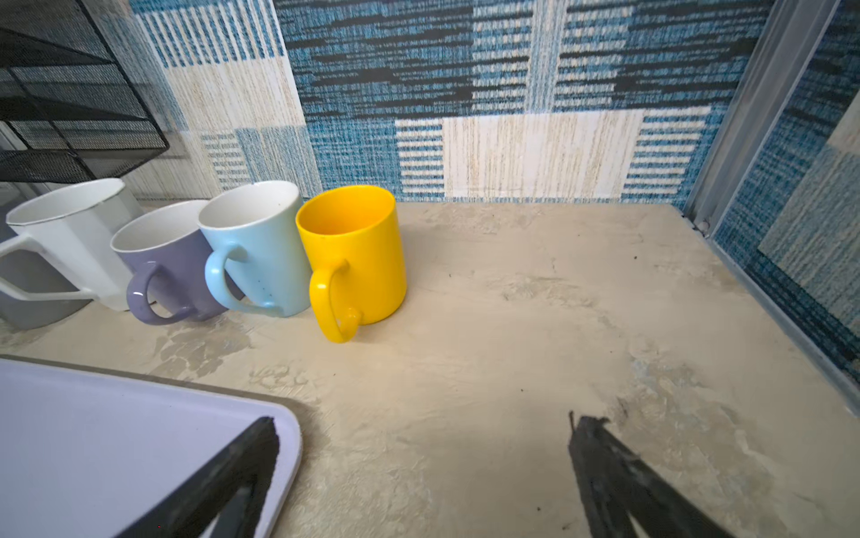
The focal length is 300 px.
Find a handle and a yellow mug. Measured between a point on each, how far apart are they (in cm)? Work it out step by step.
Handle: at (338, 333), depth ≈ 22.5 cm
Yellow mug: at (347, 219), depth ≈ 29.1 cm
Gap across the image ≈ 8.9 cm
Depth gap = 29.1 − 22.5 = 6.6 cm
Straight-line distance = √(gap across the image² + depth gap²) = √(8.9² + 6.6²) = 11.1 cm
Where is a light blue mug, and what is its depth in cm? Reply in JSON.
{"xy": [243, 230], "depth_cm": 22.8}
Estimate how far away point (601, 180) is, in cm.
42.8
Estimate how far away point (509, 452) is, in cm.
19.2
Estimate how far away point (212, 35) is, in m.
0.417
